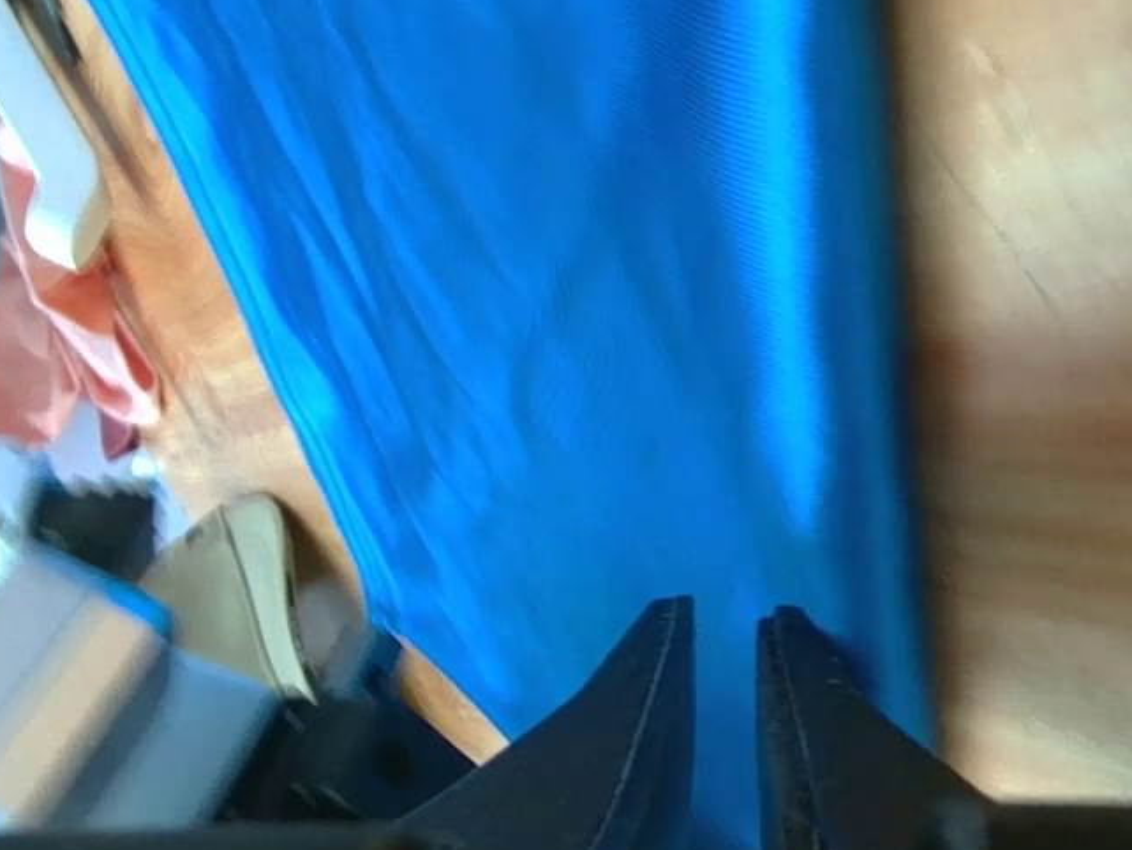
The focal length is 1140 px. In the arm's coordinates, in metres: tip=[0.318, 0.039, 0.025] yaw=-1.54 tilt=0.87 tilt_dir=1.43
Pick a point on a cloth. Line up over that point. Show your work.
Cloth: at (506, 73)
Spot straight below the gripper: (779, 581)
Offset right in the image ≈ -0.054 m
Offset up in the image ≈ 0.053 m
Image right, in the arm's axes = (cos(yaw), sin(yaw)) = (cos(-1.54), sin(-1.54)) = (0.031, -1.000)
Image up, in the arm's axes = (-sin(yaw), cos(yaw)) = (1.000, 0.031)
Move = offset right * image right + offset up * image up = -0.054 * (0.031, -1.000) + 0.053 * (1.000, 0.031) = (0.051, 0.056) m
Goal = tip + move = (0.318, 0.039) + (0.051, 0.056) = (0.369, 0.095) m
Length of the move = sqrt(0.051^2 + 0.056^2) = 0.076 m
Lined up before the move (within 0.02 m)? 0.076 >= 0.02, so no
